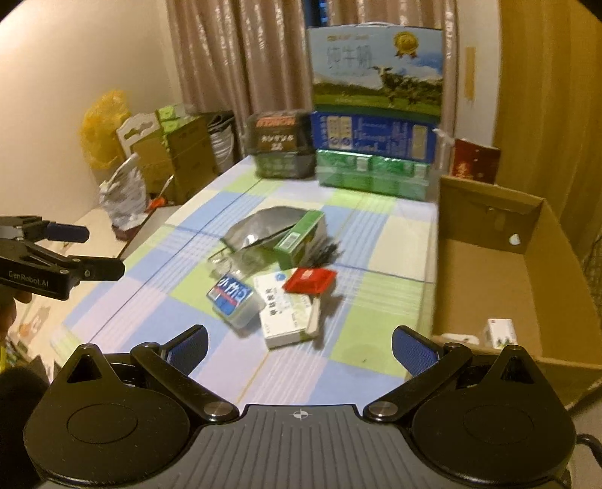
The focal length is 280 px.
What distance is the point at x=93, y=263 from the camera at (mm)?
172 millimetres
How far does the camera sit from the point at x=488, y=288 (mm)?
386 millimetres
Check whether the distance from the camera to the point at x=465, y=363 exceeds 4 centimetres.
Yes
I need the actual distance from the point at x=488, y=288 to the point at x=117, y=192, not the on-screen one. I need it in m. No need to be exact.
1.40 metres
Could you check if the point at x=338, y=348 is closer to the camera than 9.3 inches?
No
